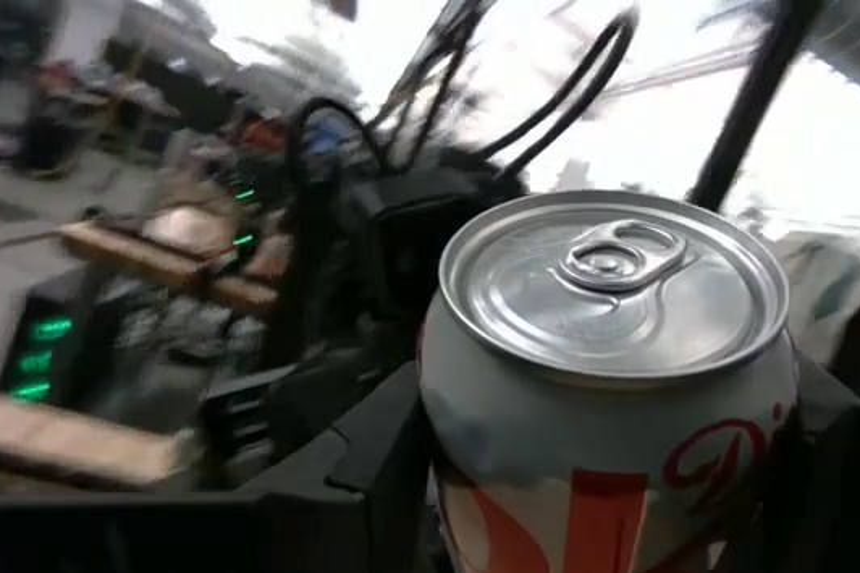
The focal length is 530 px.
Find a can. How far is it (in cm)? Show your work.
Location: (605, 353)
Edges: (422, 386), (796, 386)
Size in pixels = 796 − 422 = 374 px
True size ≈ 5.4 cm
Distance = focal length × true size / size in pixels = 530 × 5.4 / 374 = 7.7 cm
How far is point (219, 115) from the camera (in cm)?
466.7
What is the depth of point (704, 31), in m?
3.26
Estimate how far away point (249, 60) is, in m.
4.59
